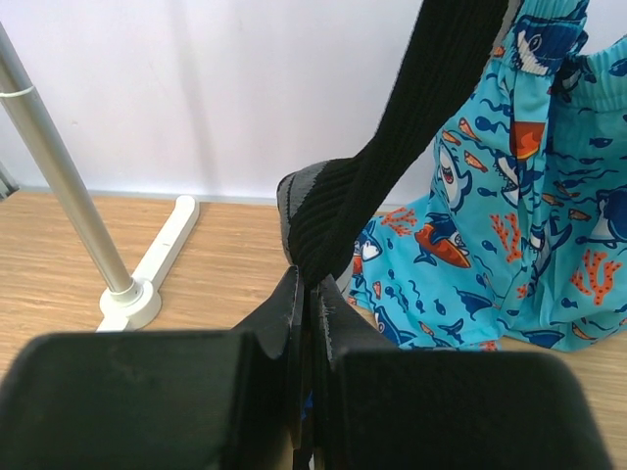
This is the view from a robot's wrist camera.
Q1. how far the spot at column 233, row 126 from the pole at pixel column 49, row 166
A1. 0.271 meters

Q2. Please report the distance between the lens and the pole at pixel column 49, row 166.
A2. 0.292 meters

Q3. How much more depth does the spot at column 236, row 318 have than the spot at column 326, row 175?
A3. 0.290 meters

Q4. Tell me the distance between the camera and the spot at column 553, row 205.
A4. 0.285 meters

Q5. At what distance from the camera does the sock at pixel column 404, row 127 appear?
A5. 0.094 meters

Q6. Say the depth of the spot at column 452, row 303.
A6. 0.378 meters

